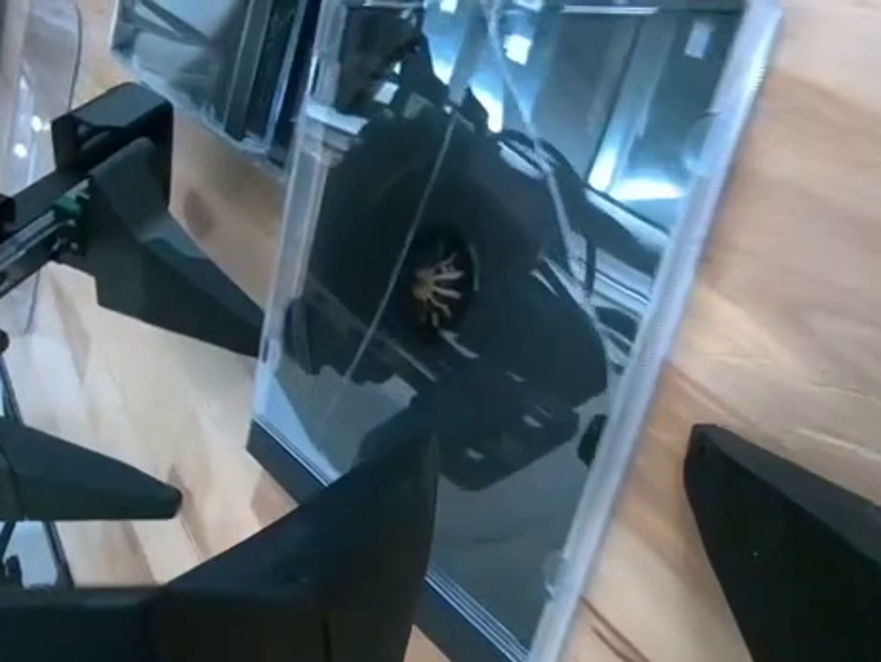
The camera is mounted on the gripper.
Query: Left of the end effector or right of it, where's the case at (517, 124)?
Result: left
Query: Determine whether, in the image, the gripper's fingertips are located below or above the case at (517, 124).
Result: below
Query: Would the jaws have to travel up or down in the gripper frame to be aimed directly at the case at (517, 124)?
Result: up
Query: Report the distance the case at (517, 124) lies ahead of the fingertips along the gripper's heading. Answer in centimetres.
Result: 3.1
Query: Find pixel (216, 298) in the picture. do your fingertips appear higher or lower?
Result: lower
